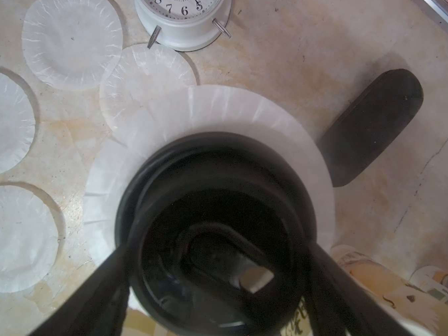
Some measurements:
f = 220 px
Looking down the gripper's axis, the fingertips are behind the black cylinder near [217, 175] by 0.7 cm.
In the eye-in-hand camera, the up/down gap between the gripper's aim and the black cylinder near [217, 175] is 3.8 cm up.
